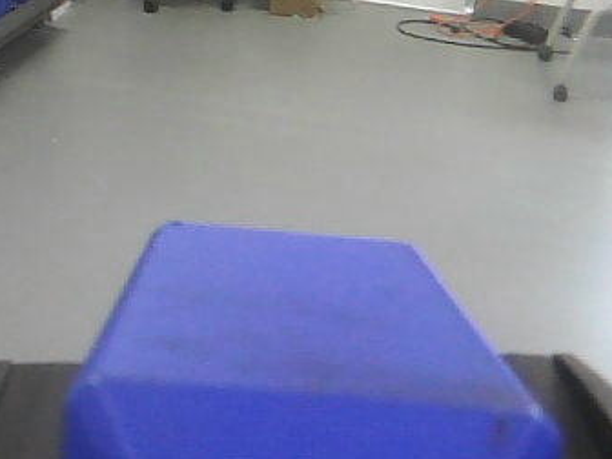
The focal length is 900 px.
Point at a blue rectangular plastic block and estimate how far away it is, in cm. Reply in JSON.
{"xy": [301, 439], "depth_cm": 7.2}
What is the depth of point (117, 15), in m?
3.56
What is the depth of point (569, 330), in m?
1.93
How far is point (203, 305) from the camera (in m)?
0.09
